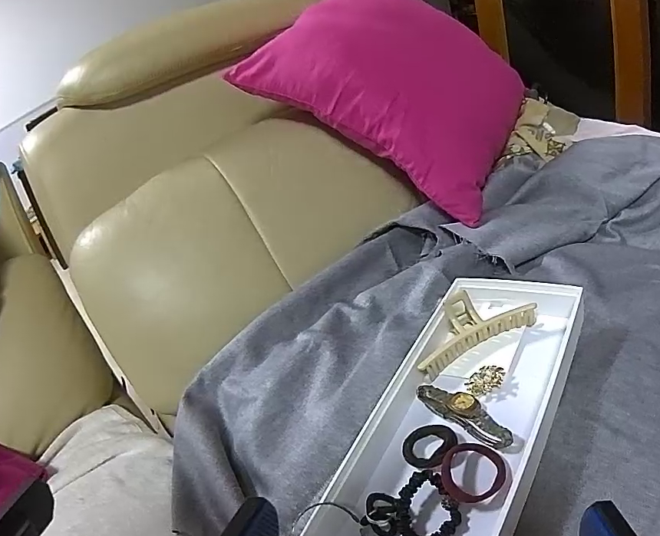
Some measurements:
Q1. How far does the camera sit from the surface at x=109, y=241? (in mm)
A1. Approximately 571 millimetres

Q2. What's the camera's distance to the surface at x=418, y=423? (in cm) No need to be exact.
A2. Approximately 39 centimetres

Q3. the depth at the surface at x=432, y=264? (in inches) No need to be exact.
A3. Approximately 22 inches

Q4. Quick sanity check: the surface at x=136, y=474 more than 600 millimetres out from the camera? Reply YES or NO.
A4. NO

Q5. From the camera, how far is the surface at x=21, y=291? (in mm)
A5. Approximately 605 millimetres

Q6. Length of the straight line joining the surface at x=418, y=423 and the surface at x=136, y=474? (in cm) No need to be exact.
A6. Approximately 33 centimetres

